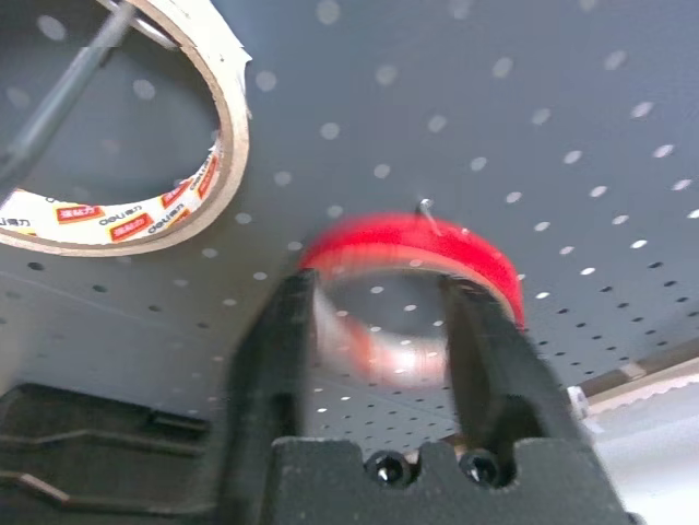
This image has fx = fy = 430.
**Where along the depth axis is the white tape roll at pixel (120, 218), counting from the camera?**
roughly 137 mm

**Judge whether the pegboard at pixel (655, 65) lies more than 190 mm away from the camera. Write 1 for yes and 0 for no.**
0

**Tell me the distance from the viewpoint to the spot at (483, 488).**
roughly 61 mm

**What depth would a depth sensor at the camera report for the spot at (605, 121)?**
roughly 147 mm

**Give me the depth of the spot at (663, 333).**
roughly 265 mm

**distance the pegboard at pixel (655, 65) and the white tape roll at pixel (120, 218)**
roughly 175 mm

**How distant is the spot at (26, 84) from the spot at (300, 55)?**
roughly 72 mm

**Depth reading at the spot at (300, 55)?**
roughly 121 mm

